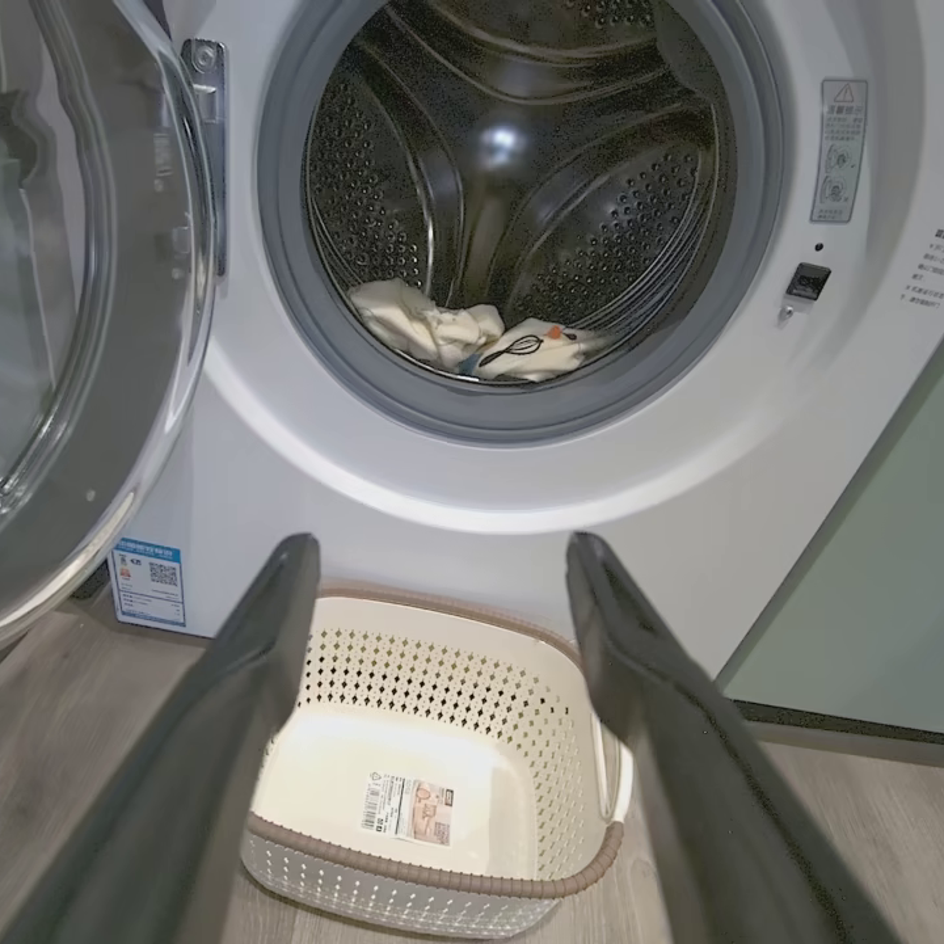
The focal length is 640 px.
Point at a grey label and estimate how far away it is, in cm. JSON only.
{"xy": [841, 143], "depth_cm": 36.5}
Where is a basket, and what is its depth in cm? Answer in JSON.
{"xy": [447, 877], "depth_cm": 38.7}
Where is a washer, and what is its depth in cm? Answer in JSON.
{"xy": [236, 434], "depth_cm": 49.9}
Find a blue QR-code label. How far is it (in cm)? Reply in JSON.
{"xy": [150, 584], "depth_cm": 61.2}
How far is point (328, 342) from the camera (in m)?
0.472
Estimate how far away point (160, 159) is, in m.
0.255
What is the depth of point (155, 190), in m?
0.267
